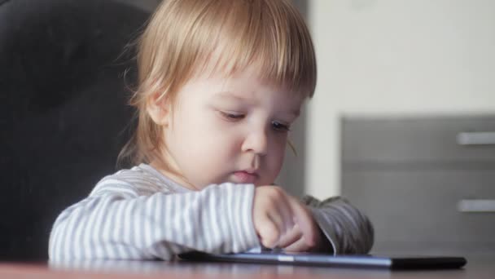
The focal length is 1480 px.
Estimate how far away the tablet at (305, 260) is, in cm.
138.1
